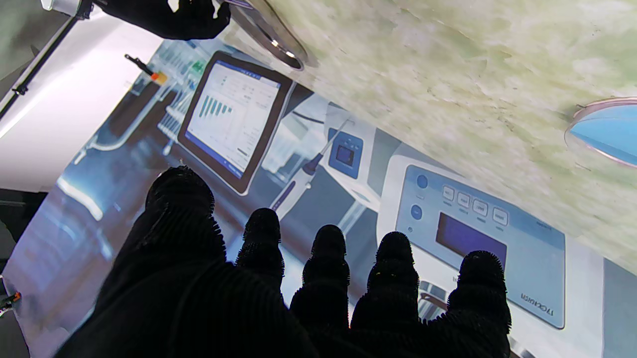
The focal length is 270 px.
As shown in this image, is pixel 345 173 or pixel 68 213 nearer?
pixel 345 173

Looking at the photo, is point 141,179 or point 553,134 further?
point 141,179

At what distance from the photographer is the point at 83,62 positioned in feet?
3.65

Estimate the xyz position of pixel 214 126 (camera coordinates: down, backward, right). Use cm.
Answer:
(-16.3, -85.6, -31.8)

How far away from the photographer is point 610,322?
46.1 cm

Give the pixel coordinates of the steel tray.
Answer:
(270, 38)

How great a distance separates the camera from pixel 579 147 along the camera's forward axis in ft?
0.72

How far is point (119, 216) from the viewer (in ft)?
2.99

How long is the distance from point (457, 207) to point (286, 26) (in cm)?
47.9

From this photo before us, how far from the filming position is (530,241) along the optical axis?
0.52 m

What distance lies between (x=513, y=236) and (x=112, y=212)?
45.58 inches

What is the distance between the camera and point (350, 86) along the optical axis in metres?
0.43

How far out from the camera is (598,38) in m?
0.14

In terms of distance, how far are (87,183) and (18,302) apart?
55.9 cm

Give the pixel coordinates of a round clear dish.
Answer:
(604, 129)

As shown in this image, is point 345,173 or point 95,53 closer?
point 345,173

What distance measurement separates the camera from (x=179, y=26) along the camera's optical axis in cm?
37.0

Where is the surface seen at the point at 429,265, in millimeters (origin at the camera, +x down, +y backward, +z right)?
(180, -560, 235)

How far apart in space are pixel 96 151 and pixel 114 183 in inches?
7.30
